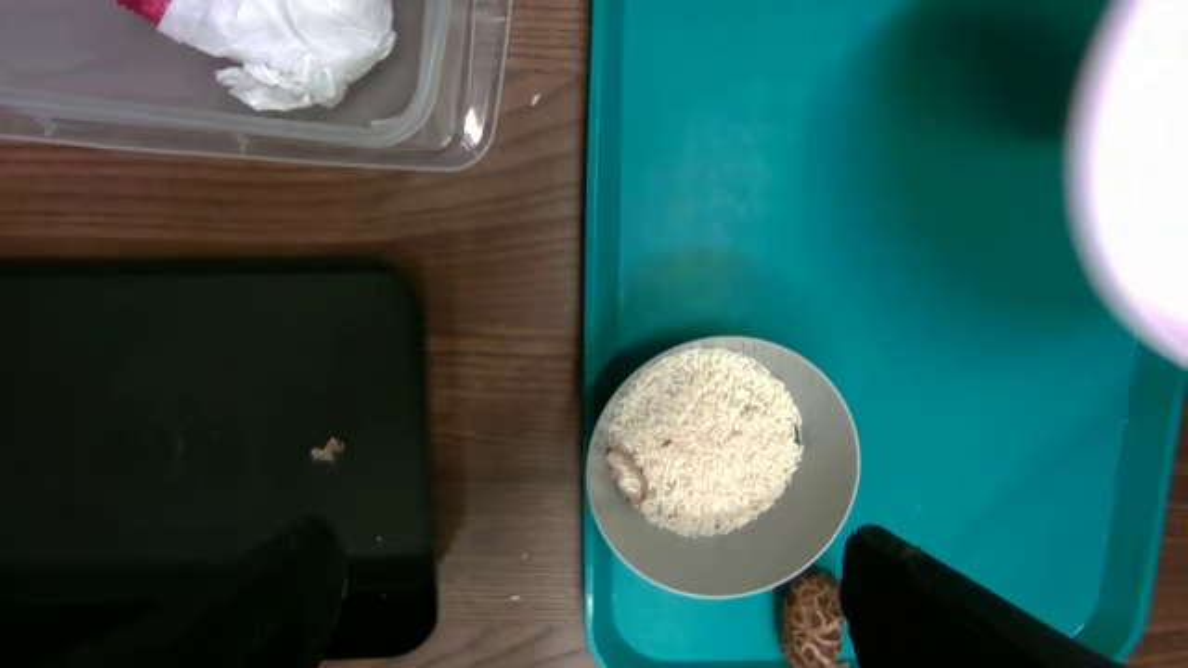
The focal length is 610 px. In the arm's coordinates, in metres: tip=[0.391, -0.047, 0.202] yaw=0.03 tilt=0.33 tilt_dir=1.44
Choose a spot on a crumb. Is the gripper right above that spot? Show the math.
Crumb: pixel (323, 453)
Spot straight below the gripper: (571, 349)
Offset right in the picture ~ -0.122 m
Offset up in the picture ~ -0.052 m
Picture right, in the arm's axes = (cos(yaw), sin(yaw)) = (cos(0.03), sin(0.03)) = (1.000, 0.030)
Picture up, in the arm's axes = (-sin(yaw), cos(yaw)) = (-0.030, 1.000)
Move = offset right * picture right + offset up * picture up = -0.122 * (1.000, 0.030) + (-0.052) * (-0.030, 1.000) = (-0.120, -0.056) m
Target = tip + move = (0.391, -0.047) + (-0.120, -0.056) = (0.271, -0.103) m
Distance to move = sqrt((-0.120)**2 + (-0.056)**2) = 0.132 m
Lined up (within 0.02 m)? 0.132 >= 0.02, so no
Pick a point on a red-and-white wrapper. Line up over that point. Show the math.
Red-and-white wrapper: pixel (307, 45)
Spot straight below the gripper: (571, 349)
Offset right in the picture ~ -0.104 m
Offset up in the picture ~ 0.126 m
Picture right, in the arm's axes = (cos(yaw), sin(yaw)) = (cos(0.03), sin(0.03)) = (1.000, 0.030)
Picture up, in the arm's axes = (-sin(yaw), cos(yaw)) = (-0.030, 1.000)
Move = offset right * picture right + offset up * picture up = -0.104 * (1.000, 0.030) + 0.126 * (-0.030, 1.000) = (-0.108, 0.123) m
Target = tip + move = (0.391, -0.047) + (-0.108, 0.123) = (0.283, 0.076) m
Distance to move = sqrt((-0.108)**2 + 0.123**2) = 0.164 m
Already lined up (within 0.02 m)? 0.164 >= 0.02, so no
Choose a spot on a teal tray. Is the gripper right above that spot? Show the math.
Teal tray: pixel (826, 212)
Spot straight below the gripper: (571, 349)
Offset right in the picture ~ 0.124 m
Offset up in the picture ~ 0.069 m
Picture right, in the arm's axes = (cos(yaw), sin(yaw)) = (cos(0.03), sin(0.03)) = (1.000, 0.030)
Picture up, in the arm's axes = (-sin(yaw), cos(yaw)) = (-0.030, 1.000)
Move = offset right * picture right + offset up * picture up = 0.124 * (1.000, 0.030) + 0.069 * (-0.030, 1.000) = (0.122, 0.073) m
Target = tip + move = (0.391, -0.047) + (0.122, 0.073) = (0.513, 0.026) m
Distance to move = sqrt(0.122**2 + 0.073**2) = 0.142 m
Lined up (within 0.02 m)? 0.142 >= 0.02, so no
